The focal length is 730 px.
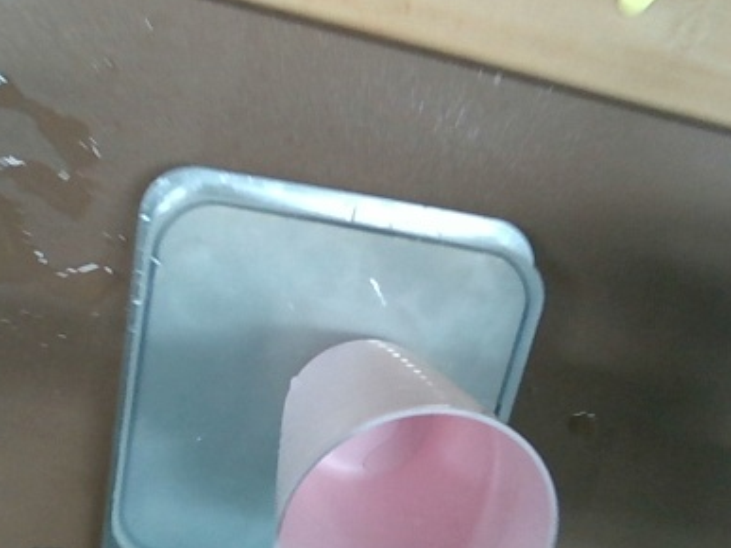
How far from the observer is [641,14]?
10.76 inches

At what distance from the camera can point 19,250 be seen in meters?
0.272

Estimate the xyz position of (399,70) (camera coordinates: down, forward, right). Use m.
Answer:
(-0.075, 0.278, 0.012)

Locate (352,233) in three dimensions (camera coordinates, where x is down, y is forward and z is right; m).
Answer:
(-0.014, 0.252, -0.005)

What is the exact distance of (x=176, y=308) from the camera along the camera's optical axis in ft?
0.814

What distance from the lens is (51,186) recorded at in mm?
268

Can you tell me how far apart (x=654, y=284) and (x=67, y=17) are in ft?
0.830

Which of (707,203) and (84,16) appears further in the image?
(707,203)

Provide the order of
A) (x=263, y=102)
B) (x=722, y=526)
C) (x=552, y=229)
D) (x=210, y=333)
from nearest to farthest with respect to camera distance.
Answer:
1. (x=210, y=333)
2. (x=263, y=102)
3. (x=552, y=229)
4. (x=722, y=526)

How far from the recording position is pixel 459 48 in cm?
26.9

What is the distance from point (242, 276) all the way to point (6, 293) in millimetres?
100

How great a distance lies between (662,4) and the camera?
0.274 m

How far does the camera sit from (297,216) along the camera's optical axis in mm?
248

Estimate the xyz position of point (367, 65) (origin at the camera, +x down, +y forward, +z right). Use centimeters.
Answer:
(-7.7, 27.5, 0.0)

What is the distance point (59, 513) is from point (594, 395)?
0.781 feet

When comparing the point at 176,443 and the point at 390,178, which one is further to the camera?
the point at 390,178

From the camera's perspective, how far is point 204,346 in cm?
25.3

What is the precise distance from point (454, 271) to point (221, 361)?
0.088 meters

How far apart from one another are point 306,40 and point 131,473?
6.71 inches

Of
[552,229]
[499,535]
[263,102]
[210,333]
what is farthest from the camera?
[552,229]

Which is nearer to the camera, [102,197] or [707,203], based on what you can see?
[102,197]

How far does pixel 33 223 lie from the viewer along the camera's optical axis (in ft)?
0.887

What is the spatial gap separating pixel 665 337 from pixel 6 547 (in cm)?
30.1
